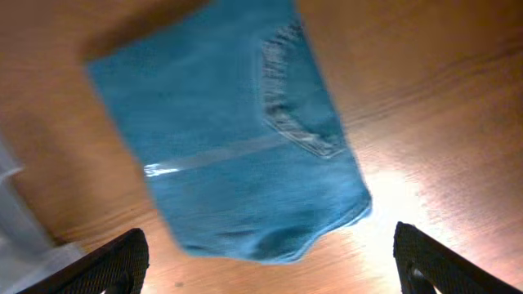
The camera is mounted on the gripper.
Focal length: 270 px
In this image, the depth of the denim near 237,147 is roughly 10.9 inches.
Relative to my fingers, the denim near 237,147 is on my left.
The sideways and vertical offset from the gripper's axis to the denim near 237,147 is 0.9 inches to the left and 1.8 inches down.
